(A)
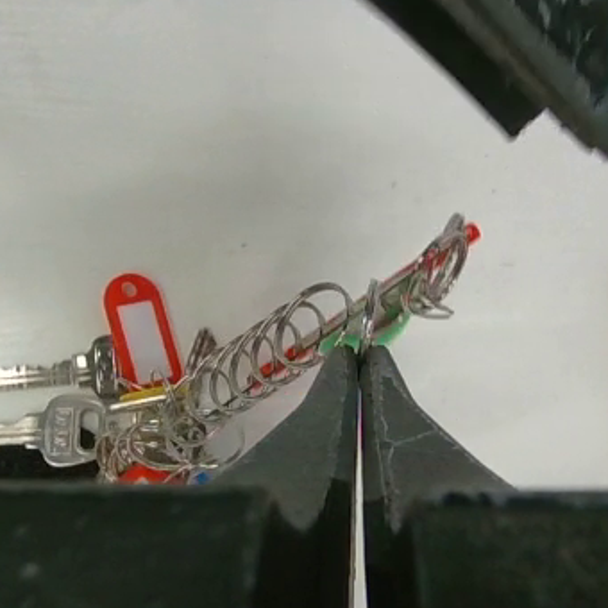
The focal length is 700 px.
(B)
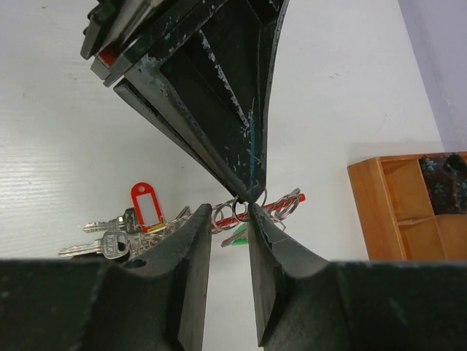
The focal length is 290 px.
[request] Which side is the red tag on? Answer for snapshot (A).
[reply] left
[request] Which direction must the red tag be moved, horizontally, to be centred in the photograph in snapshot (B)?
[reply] right
